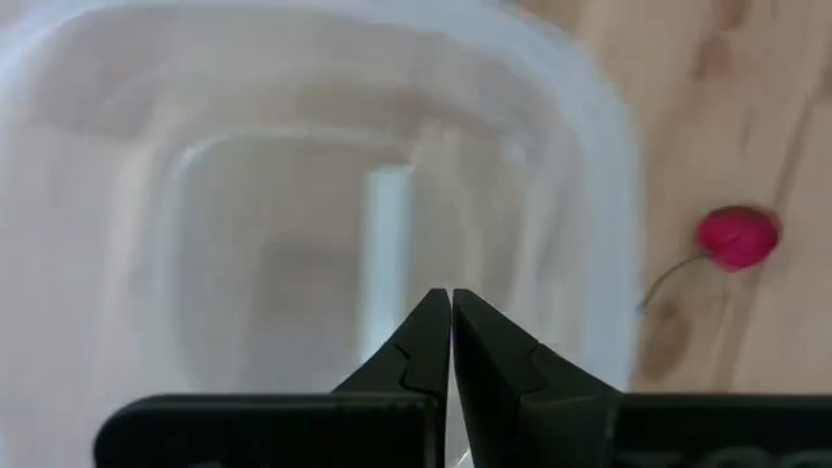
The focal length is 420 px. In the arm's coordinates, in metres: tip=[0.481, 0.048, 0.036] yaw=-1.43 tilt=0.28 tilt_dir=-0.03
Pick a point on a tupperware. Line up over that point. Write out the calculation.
Tupperware: at (351, 195)
Going straight down, the gripper lands at: (442, 283)
Offset right in the picture ≈ -0.032 m
Offset up in the picture ≈ 0.031 m
Picture right, in the arm's axes = (cos(yaw), sin(yaw)) = (cos(-1.43), sin(-1.43)) = (0.140, -0.990)
Picture up, in the arm's axes = (-sin(yaw), cos(yaw)) = (0.990, 0.140)
Move = offset right × picture right + offset up × picture up = -0.032 × (0.140, -0.990) + 0.031 × (0.990, 0.140) = (0.026, 0.036) m
Goal = tip + move = (0.481, 0.048) + (0.026, 0.036) = (0.507, 0.084) m
Distance to move = √(0.026² + 0.036²) = 0.044 m
Lined up to begin with (within 0.02 m)? 0.044 ≥ 0.02, so no
